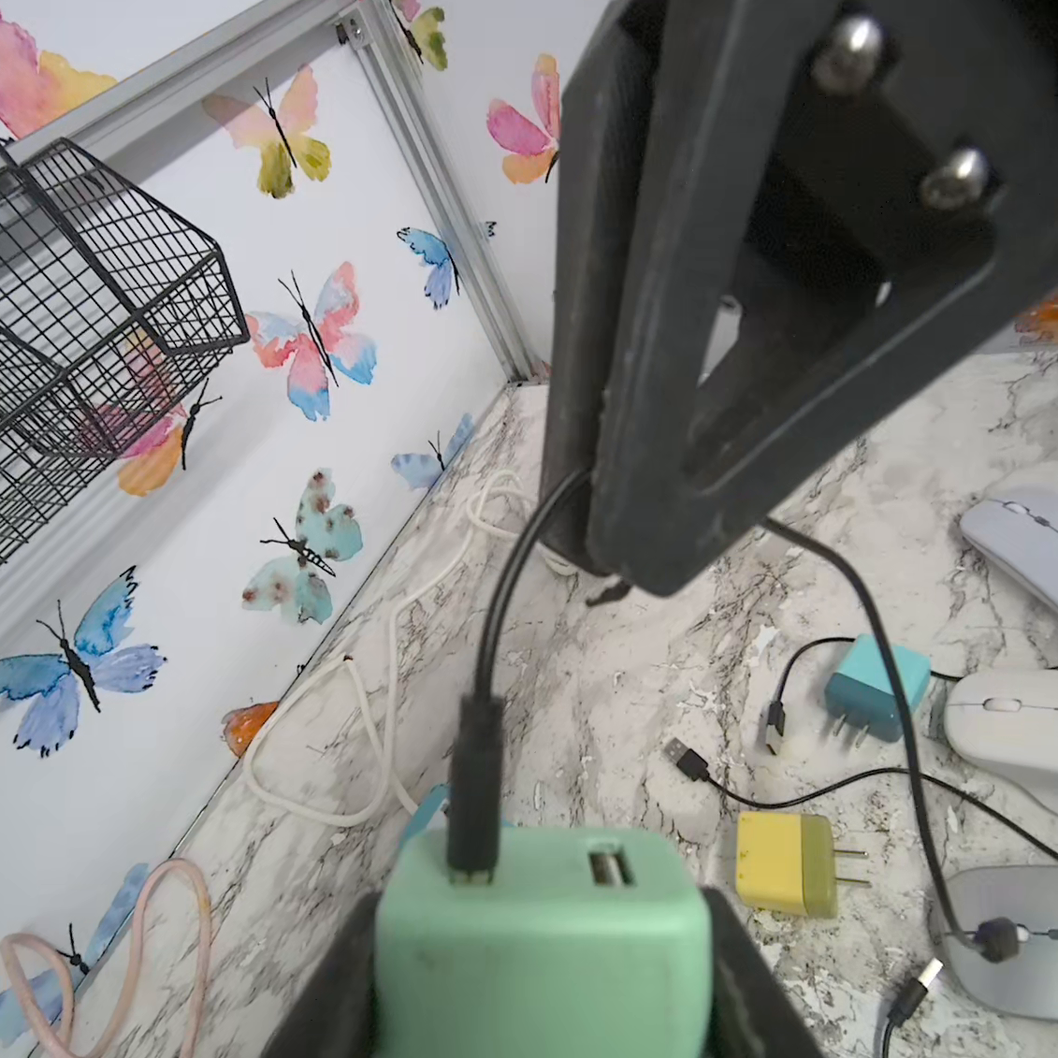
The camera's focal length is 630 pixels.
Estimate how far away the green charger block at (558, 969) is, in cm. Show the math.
Physical size: about 3.9 cm
Edge pixels: (374, 969), (712, 969)
Size in the image = 712 - 374 = 338 px
Depth = focal length * physical size / size in the image = 630 * 3.9 / 338 = 7.3 cm
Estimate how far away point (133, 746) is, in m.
0.517
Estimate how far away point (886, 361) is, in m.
0.078
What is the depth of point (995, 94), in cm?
6.3
